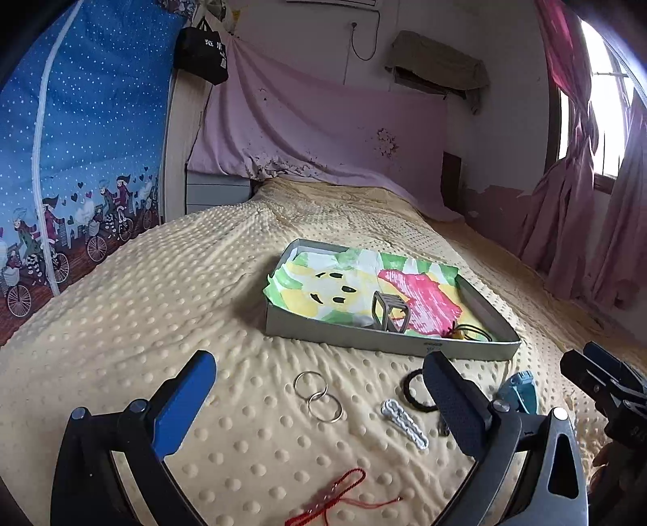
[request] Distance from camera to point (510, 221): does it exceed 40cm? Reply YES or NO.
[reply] YES
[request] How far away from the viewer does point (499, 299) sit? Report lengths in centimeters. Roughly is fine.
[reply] Around 45cm
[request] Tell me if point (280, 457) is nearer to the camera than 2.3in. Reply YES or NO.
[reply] NO
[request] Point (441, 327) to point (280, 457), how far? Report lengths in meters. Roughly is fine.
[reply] Around 0.27m
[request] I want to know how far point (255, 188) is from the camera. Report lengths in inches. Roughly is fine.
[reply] Around 52in
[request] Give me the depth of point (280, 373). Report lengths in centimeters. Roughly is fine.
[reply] Around 21cm
